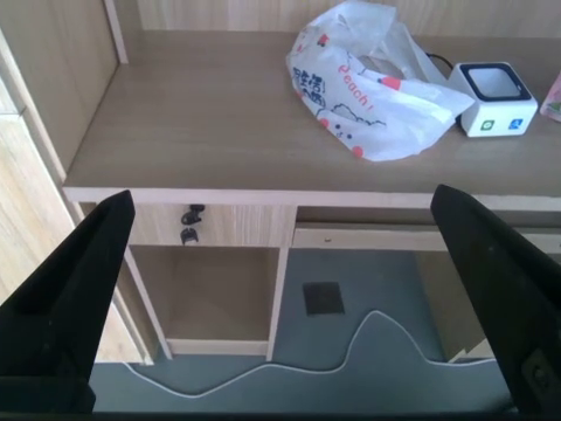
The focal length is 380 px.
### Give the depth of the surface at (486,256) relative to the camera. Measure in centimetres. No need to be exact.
10 cm

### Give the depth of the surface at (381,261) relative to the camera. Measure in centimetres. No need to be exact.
120 cm

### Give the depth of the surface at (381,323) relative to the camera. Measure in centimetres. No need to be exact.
108 cm

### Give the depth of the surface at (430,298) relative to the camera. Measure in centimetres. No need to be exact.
112 cm

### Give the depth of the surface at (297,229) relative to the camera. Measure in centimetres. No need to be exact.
58 cm

